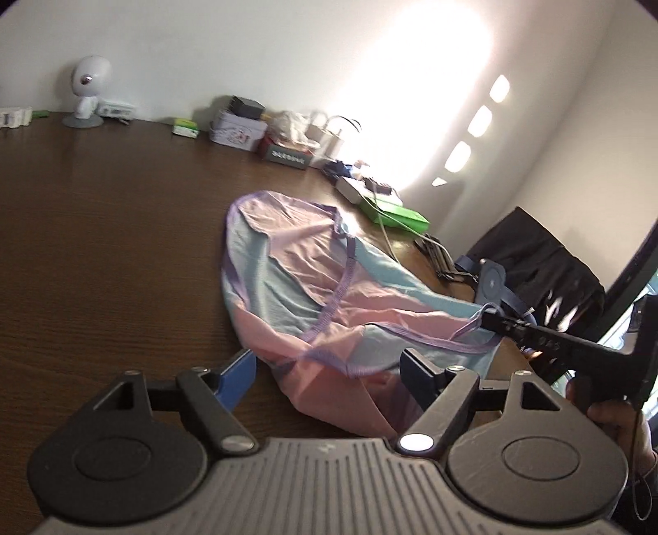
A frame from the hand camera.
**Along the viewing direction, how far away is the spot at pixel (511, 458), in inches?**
About 1.9 inches.

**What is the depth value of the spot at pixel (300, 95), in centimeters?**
About 60.6 centimeters.

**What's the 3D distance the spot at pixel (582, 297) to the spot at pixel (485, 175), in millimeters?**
About 584 millimeters.

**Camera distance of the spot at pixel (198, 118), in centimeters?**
About 55.3 centimeters.

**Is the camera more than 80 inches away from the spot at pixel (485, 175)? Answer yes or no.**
No.

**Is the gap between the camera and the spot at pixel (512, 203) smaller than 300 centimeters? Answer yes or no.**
Yes.

